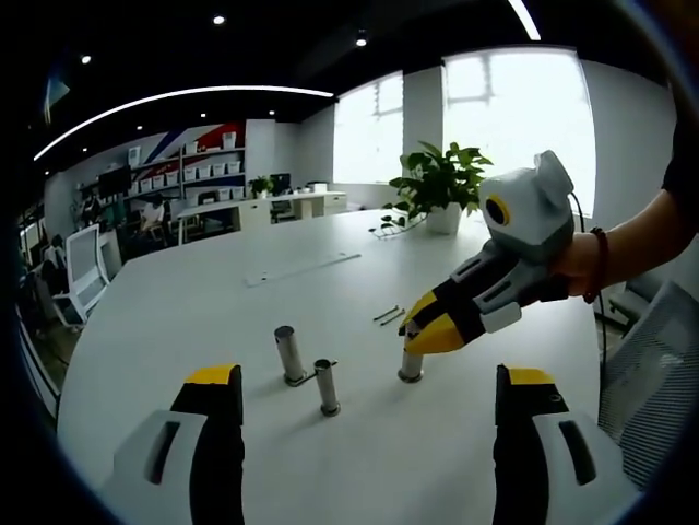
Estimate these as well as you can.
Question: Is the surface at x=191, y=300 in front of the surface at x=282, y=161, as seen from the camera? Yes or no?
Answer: Yes.

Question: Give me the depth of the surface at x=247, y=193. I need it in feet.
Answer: 15.3 feet.

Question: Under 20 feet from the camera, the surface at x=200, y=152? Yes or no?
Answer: Yes.

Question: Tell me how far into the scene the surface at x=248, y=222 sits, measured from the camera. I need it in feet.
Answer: 8.7 feet.

